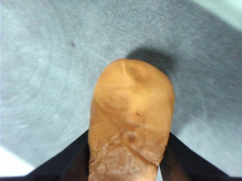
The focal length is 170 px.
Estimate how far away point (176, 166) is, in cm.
7.9
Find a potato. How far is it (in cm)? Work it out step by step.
Pixel: (130, 124)
Opposite edges: (90, 118), (170, 125)
Apparent size = √((170 - 90)² + (125 - 118)²) = 80 px
Physical size ≈ 4.7 cm
Distance = focal length · physical size / apparent size = 170 · 4.7 / 80 = 10.0 cm
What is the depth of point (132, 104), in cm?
9.2
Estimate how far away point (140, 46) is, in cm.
13.1
